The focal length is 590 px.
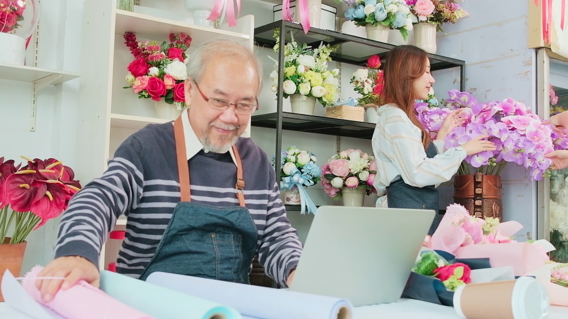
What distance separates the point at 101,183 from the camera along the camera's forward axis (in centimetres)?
125

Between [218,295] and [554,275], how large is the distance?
2.86 ft

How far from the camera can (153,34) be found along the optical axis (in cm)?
274

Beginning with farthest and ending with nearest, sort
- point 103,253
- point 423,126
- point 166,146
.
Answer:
point 423,126 → point 103,253 → point 166,146

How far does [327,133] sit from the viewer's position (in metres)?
3.53

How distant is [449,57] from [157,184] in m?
2.88

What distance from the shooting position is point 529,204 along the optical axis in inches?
132

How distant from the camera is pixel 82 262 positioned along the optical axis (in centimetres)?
97

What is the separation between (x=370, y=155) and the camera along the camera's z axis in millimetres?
3477

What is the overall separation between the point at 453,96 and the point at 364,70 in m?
0.57

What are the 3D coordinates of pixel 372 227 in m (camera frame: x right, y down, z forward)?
(0.16, 0.12, 1.08)

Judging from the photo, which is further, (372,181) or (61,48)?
(372,181)

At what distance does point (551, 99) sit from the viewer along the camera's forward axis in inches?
134

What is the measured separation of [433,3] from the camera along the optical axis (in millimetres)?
3555

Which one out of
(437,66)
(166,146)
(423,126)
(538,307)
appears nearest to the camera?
(538,307)

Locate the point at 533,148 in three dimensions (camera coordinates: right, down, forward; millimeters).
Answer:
(1212, -53, 2885)

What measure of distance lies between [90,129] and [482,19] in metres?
2.48

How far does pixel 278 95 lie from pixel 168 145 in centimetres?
151

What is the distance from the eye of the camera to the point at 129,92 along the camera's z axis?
2789 mm

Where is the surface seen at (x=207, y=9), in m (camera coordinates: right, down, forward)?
(-0.35, -0.68, 2.69)

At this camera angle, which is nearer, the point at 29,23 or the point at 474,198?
the point at 29,23

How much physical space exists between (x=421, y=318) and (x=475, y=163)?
2.03 meters

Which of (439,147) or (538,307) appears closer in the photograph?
(538,307)
